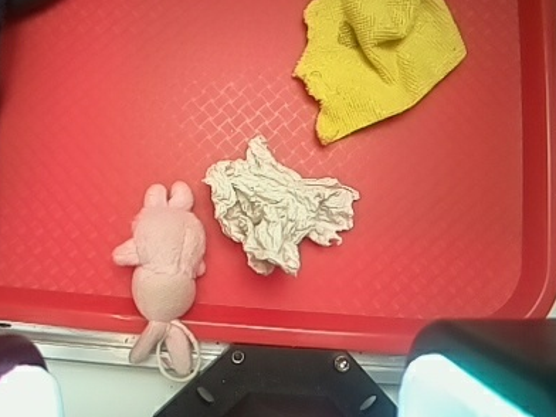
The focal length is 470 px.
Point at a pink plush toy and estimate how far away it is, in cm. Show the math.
Pixel: (166, 261)
Edges: (158, 185), (158, 348)
Apparent size = 348 − 185 = 163 px
True size ≈ 9.3 cm
Depth = focal length × true size ÷ apparent size = 470 × 9.3 ÷ 163 = 26.8 cm
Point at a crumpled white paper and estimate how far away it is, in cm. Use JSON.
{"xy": [278, 206], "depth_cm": 26.0}
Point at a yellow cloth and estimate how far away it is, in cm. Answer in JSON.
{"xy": [377, 27], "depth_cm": 28.4}
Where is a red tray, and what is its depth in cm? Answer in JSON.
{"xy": [207, 63], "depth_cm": 30.3}
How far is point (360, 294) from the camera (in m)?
0.283
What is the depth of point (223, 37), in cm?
30.4
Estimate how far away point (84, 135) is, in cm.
30.3
